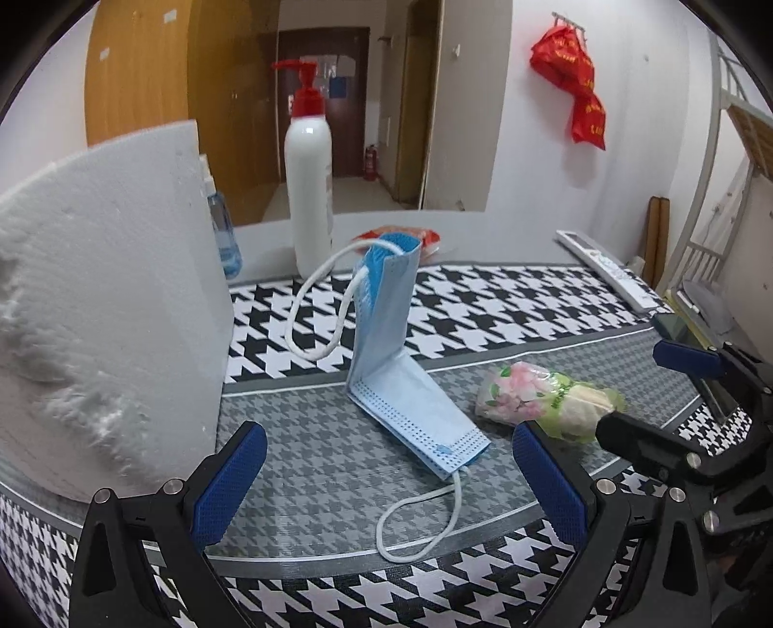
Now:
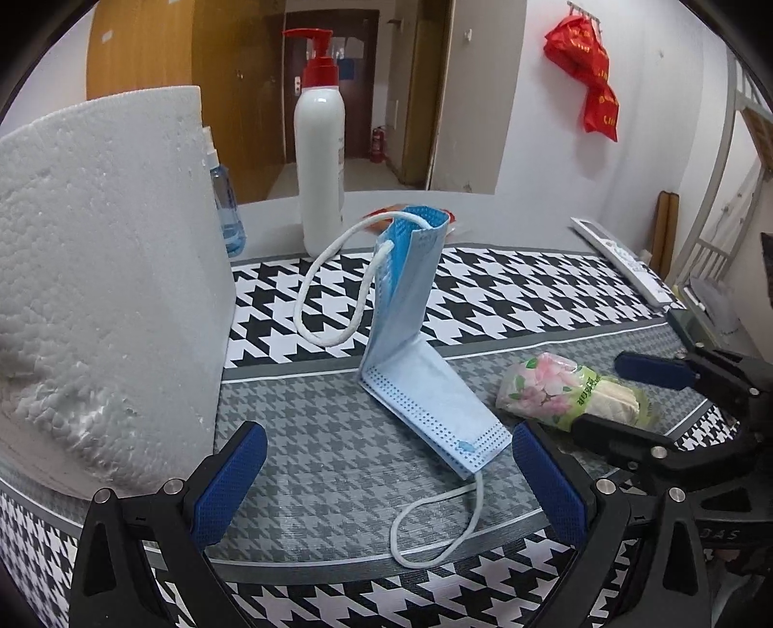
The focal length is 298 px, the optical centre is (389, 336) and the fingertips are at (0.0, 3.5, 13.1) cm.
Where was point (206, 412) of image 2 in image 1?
[208, 421]
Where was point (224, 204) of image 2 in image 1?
[221, 228]
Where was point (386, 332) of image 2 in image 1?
[368, 348]
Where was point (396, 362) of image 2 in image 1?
[380, 375]
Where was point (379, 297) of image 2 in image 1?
[360, 316]
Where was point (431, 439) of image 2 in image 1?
[412, 444]
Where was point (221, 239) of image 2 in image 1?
[219, 263]
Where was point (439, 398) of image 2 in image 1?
[421, 407]
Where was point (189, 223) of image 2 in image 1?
[191, 250]
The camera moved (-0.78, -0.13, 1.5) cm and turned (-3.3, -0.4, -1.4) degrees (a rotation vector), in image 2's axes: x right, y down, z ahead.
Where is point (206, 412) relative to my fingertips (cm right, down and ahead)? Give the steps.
In image 1: (208, 421)
Lens distortion: too large to triangulate
Depth by eye ≈ 12.7 cm
Right of the camera ≈ -9.3 cm
Down from the camera ≈ 3.9 cm
Offset = (right, down, depth) − fingertips = (-9.3, 3.9, 12.7) − (0.0, 3.5, 13.1) = (-9.3, 0.4, -0.4) cm
Between the fingers? no
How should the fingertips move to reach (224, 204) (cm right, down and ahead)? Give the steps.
In image 1: (221, 228)
Lens distortion: too large to triangulate
Depth by eye ≈ 22.0 cm
Right of the camera ≈ -14.9 cm
Down from the camera ≈ -11.9 cm
Offset = (right, down, depth) − fingertips = (-14.9, -11.9, 22.0) − (0.0, 3.5, 13.1) = (-14.9, -15.4, 8.9) cm
Between the fingers? no
